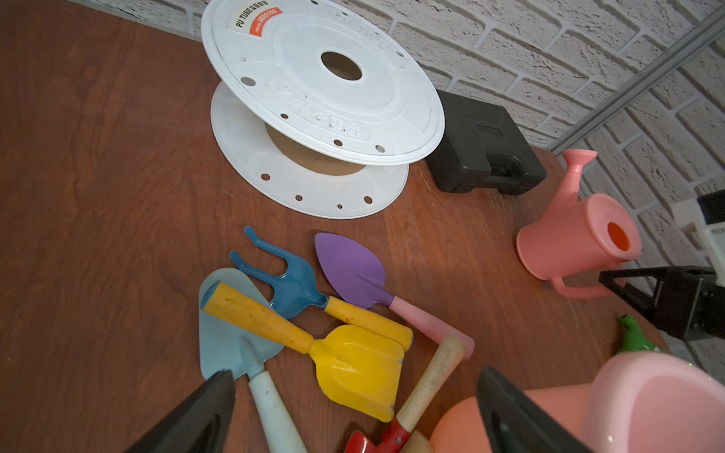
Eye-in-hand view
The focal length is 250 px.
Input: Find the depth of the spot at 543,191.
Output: Its depth is about 568 mm.
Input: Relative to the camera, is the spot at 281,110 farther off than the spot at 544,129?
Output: nope
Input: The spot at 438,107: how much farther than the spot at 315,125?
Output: I'd say 107 mm.
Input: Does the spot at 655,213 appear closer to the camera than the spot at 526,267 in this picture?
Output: nope
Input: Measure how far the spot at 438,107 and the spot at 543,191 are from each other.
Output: 379 mm
